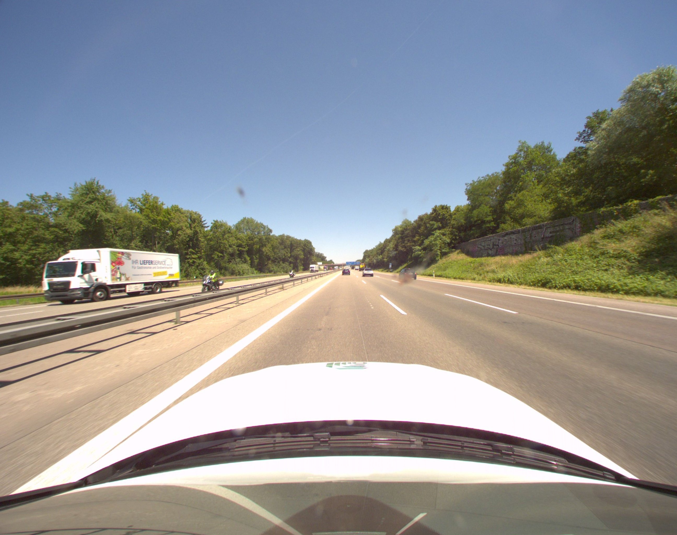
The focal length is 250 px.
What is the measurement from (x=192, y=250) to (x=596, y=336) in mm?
77702

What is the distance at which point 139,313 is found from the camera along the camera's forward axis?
18.3 feet

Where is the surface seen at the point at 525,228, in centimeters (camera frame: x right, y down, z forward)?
(2175, -441, 3023)

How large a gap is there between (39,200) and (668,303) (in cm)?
6760

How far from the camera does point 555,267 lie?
19665mm

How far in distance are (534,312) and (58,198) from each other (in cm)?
6389

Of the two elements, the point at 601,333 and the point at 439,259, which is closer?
the point at 601,333

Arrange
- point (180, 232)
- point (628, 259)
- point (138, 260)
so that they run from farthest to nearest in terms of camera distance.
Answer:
point (180, 232) → point (138, 260) → point (628, 259)

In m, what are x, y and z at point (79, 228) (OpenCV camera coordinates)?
(-39.31, -5.56, 37.78)

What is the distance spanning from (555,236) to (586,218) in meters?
3.47

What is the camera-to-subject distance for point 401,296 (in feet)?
44.6

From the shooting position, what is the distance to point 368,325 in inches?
266

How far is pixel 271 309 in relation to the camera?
9.60 m

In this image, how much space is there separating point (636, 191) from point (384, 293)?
78.0 feet

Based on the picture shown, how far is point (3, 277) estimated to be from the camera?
39862 mm

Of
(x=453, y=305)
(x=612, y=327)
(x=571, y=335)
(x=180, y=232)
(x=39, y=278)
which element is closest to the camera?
(x=571, y=335)

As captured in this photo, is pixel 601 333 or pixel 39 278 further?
pixel 39 278

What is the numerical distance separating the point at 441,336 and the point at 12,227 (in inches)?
2997

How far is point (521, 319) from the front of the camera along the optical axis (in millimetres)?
7346

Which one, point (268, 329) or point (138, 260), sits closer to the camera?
point (268, 329)

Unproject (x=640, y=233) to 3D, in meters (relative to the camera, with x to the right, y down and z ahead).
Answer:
(20.54, -2.24, 17.50)

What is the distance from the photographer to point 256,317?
8.04m

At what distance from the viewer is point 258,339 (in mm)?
5509
